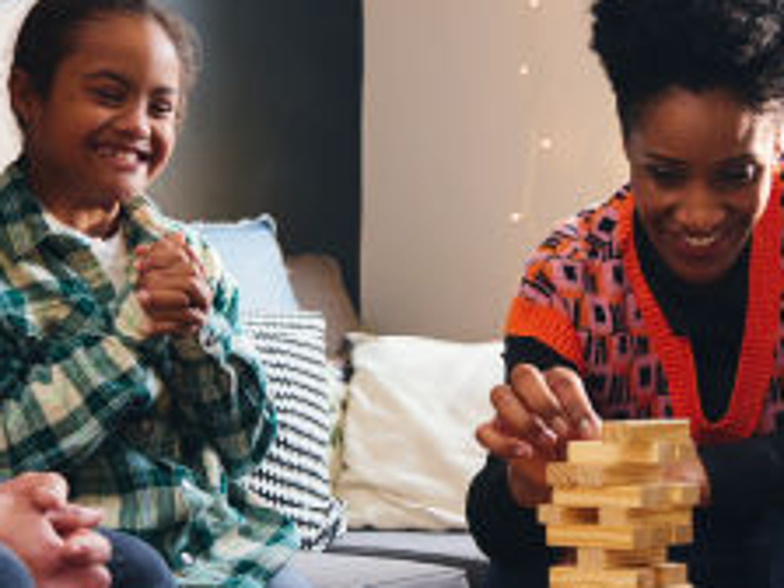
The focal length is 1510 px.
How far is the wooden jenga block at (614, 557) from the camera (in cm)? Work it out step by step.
Endpoints: (574, 557), (667, 561)
Real span ≈ 7.5 cm
Apparent span = √((667 − 574)² + (561 − 557)²) = 93 px
Depth = focal length × real span / apparent span = 1510 × 7.5 / 93 = 121.8 cm
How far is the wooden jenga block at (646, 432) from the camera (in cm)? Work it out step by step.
Endpoints: (599, 432), (690, 432)
Real span ≈ 7.4 cm
Apparent span = 690 − 599 = 91 px
Depth = focal length × real span / apparent span = 1510 × 7.4 / 91 = 122.8 cm
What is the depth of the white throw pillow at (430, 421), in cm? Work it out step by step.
Endpoints: (416, 335), (416, 530)
Real span ≈ 34.3 cm
Apparent span = 530 − 335 = 195 px
Depth = focal length × real span / apparent span = 1510 × 34.3 / 195 = 265.6 cm
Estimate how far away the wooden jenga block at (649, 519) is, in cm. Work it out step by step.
Endpoints: (596, 521), (691, 523)
Real span ≈ 7.6 cm
Apparent span = √((691 − 596)² + (523 − 521)²) = 95 px
Depth = focal length × real span / apparent span = 1510 × 7.6 / 95 = 120.8 cm
